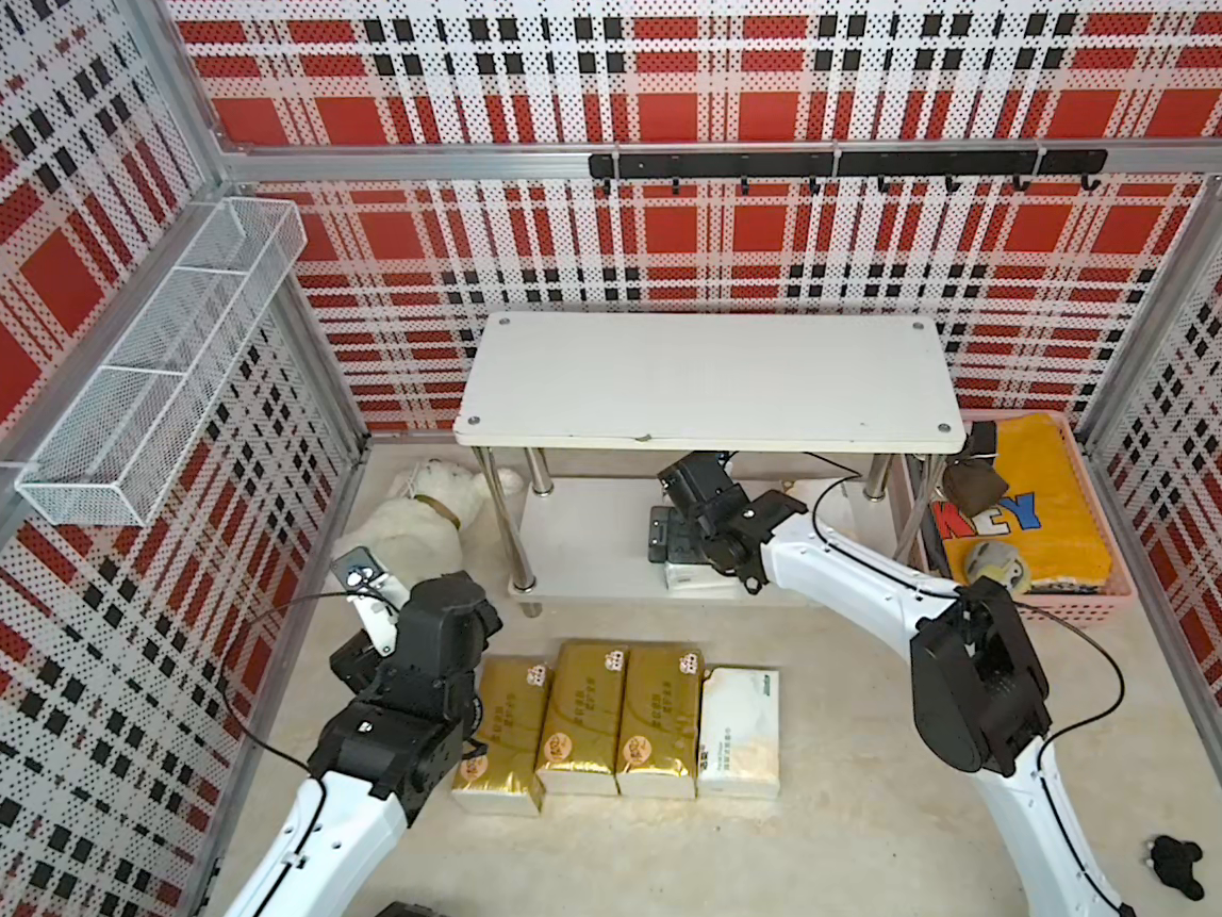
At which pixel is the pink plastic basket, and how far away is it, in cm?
(1023, 505), 105.0 cm
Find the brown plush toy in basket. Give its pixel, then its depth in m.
(971, 482), 1.047 m
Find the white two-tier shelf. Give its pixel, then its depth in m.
(839, 439), 0.751 m
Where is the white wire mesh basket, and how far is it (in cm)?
(114, 456), 69.8 cm
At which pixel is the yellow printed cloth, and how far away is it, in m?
(1047, 510), 1.041 m
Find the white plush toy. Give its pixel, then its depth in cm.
(417, 536), 99.4 cm
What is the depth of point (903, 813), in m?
0.873
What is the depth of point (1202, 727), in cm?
94.7
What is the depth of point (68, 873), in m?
0.707
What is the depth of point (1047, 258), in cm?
105.0
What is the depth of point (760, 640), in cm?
101.3
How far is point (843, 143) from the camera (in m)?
0.914
